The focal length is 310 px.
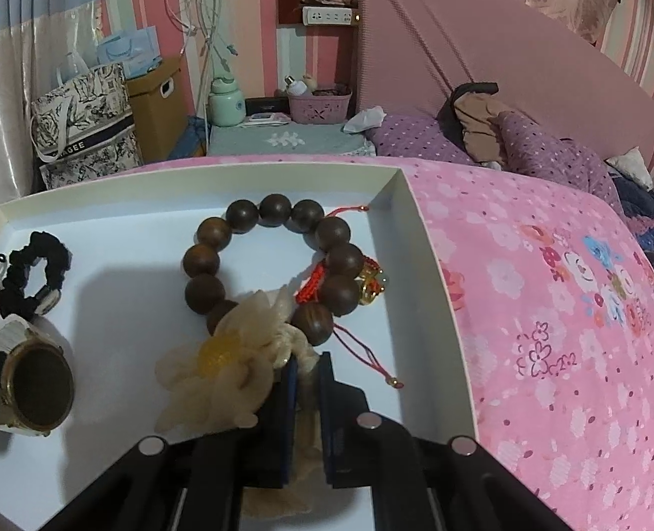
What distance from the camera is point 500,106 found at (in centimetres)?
76.9

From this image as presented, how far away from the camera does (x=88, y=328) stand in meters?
0.130

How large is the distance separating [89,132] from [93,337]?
2.010ft

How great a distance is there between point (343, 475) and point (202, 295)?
4.10 inches

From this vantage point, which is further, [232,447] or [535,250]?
[535,250]

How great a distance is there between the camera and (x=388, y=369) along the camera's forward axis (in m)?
0.134

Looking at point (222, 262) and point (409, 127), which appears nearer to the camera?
point (222, 262)

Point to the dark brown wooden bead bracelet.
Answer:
[274,210]

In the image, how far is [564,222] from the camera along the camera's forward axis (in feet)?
0.689

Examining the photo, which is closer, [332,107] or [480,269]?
[480,269]

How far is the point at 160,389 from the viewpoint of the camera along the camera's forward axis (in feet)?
0.388

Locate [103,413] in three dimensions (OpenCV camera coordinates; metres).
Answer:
(-0.106, 0.070, 0.105)

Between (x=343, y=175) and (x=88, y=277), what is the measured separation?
0.170 metres

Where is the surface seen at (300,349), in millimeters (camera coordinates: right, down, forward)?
(-9, 29, 103)

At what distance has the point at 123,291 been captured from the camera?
147mm

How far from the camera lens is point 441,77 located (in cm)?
78.1

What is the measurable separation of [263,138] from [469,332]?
82.5cm

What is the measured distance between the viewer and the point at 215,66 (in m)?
0.781
